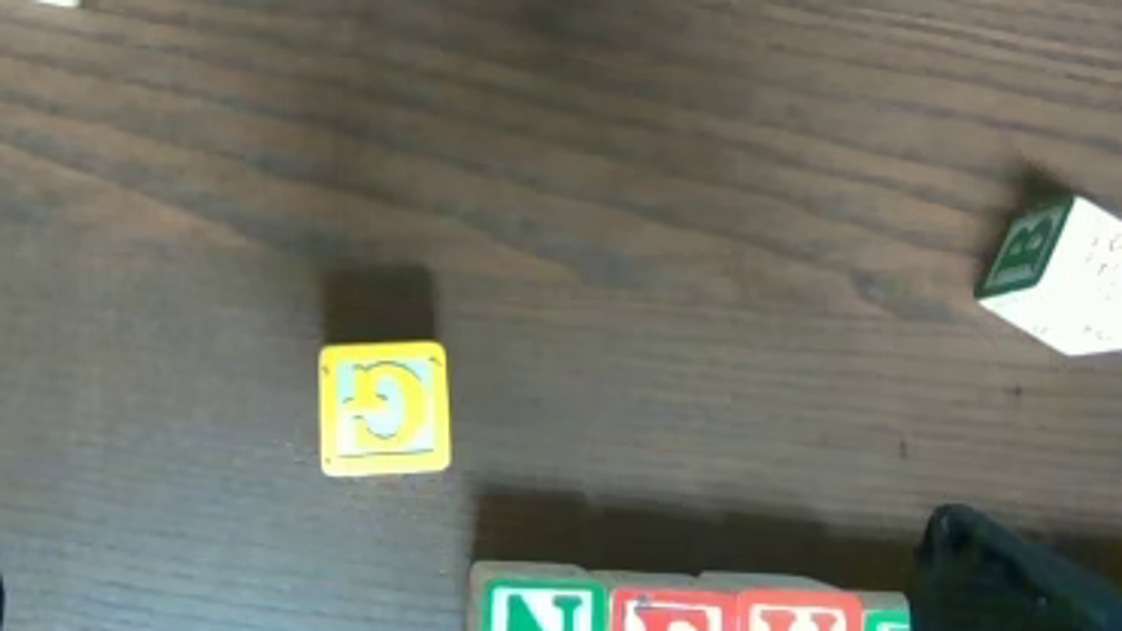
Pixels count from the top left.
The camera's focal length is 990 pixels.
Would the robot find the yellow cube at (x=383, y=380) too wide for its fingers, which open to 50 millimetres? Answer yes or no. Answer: no
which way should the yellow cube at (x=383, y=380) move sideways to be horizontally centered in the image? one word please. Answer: right
